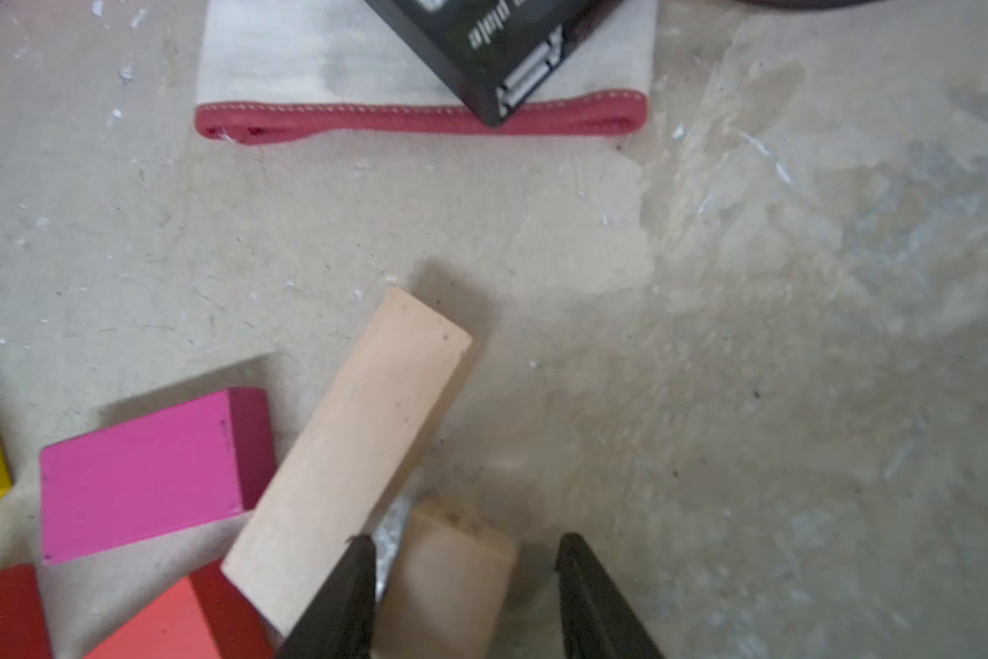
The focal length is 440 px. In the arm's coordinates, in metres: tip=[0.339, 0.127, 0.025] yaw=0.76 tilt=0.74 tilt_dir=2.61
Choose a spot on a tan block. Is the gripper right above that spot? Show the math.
Tan block: at (441, 593)
Spot straight below the gripper: (458, 563)
Error right in the picture ≈ -0.002 m
Error up in the picture ≈ -0.004 m
Picture right, in the arm's axes = (cos(yaw), sin(yaw)) = (cos(0.76), sin(0.76)) = (0.725, 0.689)
Picture up, in the arm's axes = (-sin(yaw), cos(yaw)) = (-0.689, 0.725)
Move = error right × picture right + error up × picture up = -0.002 × (0.725, 0.689) + (-0.004) × (-0.689, 0.725) = (0.001, -0.004) m
New position = tip + move = (0.339, 0.127) + (0.001, -0.004) = (0.340, 0.123) m
Length of the move = √(0.001² + (-0.004)²) = 0.004 m
Lined up (within 0.02 m)? 0.004 < 0.02, so yes
